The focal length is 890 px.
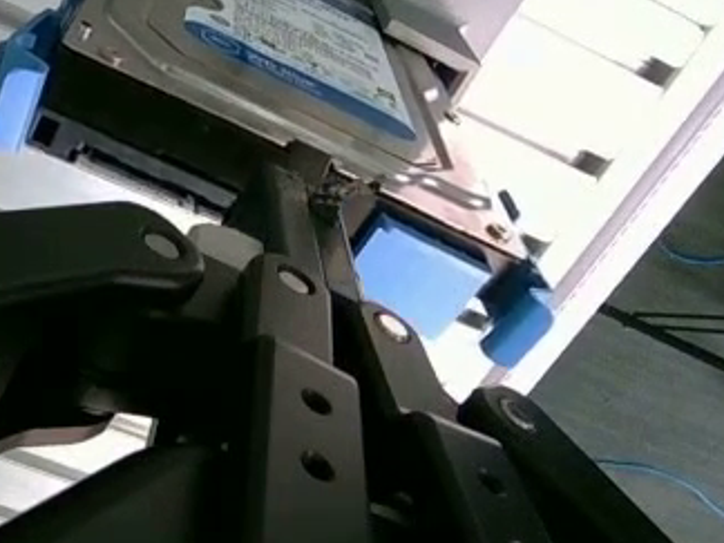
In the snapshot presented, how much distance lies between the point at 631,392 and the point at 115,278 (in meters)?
1.476

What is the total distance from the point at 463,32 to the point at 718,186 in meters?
1.093

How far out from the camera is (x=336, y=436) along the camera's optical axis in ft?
0.293

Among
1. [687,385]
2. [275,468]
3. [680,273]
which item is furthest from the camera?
[687,385]

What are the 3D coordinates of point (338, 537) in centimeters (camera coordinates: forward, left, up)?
(7.6, 0.2, -2.3)

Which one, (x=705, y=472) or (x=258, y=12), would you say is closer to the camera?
(x=258, y=12)

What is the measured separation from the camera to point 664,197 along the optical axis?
0.363m

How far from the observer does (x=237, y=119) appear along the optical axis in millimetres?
166

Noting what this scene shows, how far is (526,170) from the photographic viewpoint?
0.350 metres

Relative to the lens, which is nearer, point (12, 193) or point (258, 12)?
point (258, 12)

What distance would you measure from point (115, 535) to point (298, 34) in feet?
0.558

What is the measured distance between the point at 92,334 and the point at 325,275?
0.041 meters

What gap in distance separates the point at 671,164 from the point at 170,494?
31.4cm

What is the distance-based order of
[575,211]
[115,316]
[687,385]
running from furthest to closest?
[687,385], [575,211], [115,316]

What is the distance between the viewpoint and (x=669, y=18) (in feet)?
1.065

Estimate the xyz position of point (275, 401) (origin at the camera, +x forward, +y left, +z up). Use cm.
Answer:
(8.9, 0.9, -1.3)

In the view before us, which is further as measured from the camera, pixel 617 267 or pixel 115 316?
pixel 617 267

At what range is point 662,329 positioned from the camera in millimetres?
1234

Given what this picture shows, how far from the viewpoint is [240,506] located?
0.248 ft

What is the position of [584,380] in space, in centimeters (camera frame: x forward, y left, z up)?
(147.2, -34.5, -17.4)

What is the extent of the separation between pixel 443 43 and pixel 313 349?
0.626 feet

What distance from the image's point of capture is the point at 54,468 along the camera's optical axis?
40.2cm

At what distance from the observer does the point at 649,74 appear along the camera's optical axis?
0.337 metres
